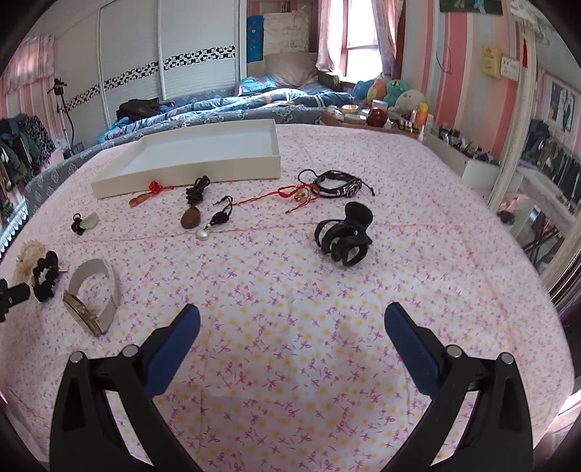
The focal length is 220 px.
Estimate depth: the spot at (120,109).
158.1 cm

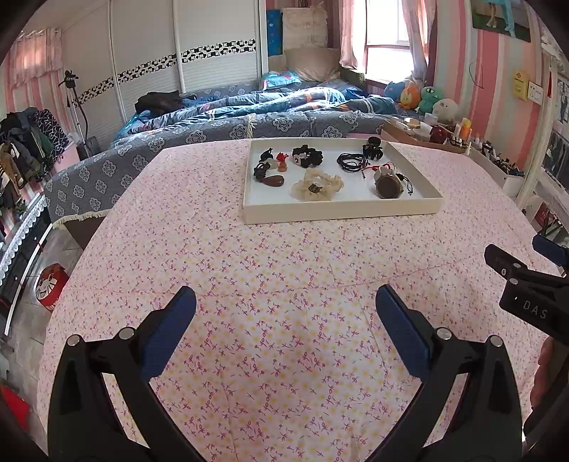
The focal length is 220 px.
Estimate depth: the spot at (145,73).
183.0 cm

